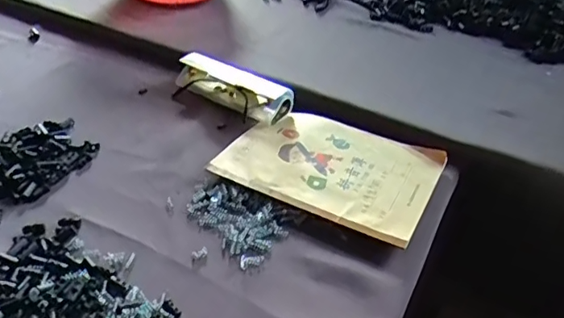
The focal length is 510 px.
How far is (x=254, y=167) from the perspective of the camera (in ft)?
1.70

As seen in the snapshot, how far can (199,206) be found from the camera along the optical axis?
482 millimetres

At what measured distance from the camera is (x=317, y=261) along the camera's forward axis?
1.452 ft

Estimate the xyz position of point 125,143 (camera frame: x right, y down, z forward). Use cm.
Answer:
(-17.2, -1.7, 55.8)

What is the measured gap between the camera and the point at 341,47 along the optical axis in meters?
0.86

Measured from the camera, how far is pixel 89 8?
780 mm

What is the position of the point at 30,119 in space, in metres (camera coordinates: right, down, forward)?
(-0.289, -0.046, 0.585)

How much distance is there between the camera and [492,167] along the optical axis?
20.15 inches

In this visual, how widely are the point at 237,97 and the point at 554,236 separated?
37.9 centimetres

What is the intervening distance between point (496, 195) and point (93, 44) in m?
0.56

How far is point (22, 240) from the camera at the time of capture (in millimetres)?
437

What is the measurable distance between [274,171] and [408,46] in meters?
0.40

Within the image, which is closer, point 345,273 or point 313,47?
point 345,273

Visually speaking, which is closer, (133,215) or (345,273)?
(345,273)

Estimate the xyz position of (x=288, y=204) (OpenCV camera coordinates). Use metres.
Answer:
(0.006, 0.043, 0.481)

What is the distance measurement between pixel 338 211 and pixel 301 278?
0.08 meters

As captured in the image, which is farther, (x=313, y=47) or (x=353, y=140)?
(x=313, y=47)

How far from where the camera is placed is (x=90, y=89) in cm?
63.8

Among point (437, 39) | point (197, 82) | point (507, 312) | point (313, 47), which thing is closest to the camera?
point (197, 82)

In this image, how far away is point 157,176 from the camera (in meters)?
0.52

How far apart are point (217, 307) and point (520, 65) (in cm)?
56.0

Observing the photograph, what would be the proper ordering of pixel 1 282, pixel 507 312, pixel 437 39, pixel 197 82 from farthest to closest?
pixel 437 39
pixel 507 312
pixel 197 82
pixel 1 282

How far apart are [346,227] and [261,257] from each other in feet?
0.27
